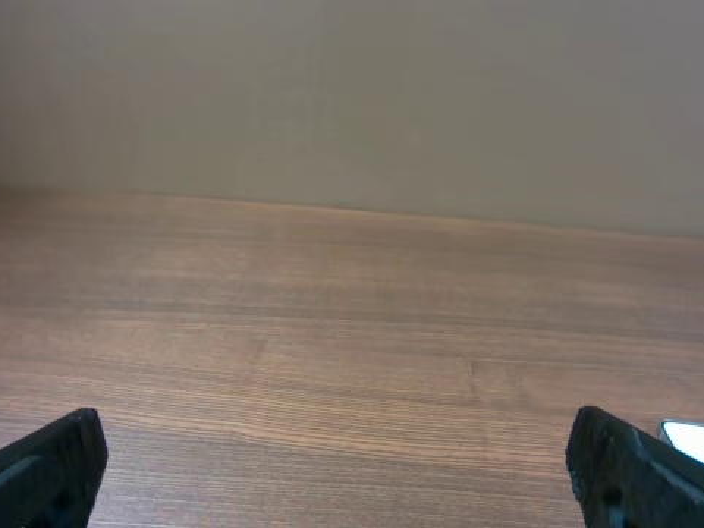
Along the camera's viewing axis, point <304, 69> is 56.9 cm out.
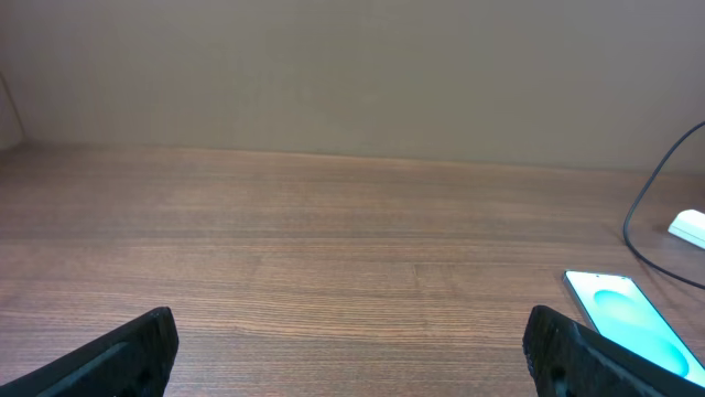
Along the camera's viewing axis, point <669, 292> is 36.6 cm out.
